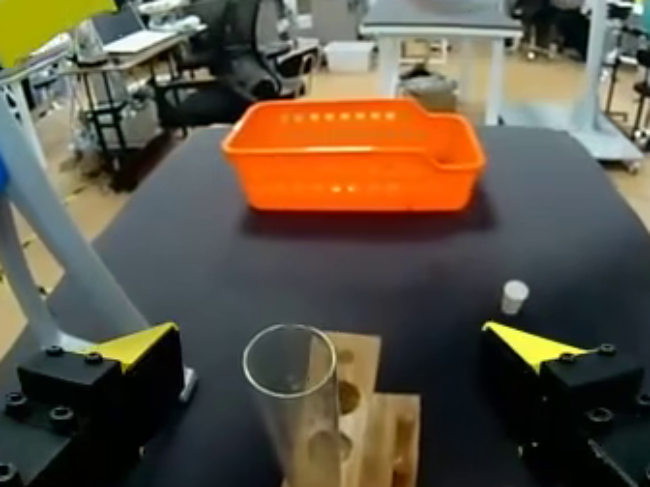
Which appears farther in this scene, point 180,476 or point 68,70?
point 68,70

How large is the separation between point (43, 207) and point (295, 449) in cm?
19.2

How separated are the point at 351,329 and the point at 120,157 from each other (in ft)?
7.552

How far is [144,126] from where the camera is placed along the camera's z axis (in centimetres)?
230.9

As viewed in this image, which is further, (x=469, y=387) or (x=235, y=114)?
(x=235, y=114)

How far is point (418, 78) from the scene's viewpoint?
2.238 metres

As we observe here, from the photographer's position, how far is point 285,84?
1.915m

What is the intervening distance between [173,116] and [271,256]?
1502mm

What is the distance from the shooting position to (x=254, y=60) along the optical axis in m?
1.794

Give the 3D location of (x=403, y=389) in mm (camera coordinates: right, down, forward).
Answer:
(59, 114, 299)

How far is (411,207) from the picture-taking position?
467mm

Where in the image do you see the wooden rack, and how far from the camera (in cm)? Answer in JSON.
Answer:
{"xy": [368, 480], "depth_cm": 22.8}

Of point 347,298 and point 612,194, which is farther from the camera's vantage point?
point 612,194

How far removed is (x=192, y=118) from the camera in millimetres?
1657

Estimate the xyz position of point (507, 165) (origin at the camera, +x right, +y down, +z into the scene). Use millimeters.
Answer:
(262, -105, 539)

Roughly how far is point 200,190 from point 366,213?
23.2 centimetres

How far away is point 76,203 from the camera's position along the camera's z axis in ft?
6.677

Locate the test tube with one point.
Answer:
(300, 431)

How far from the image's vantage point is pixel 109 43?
175.6 centimetres
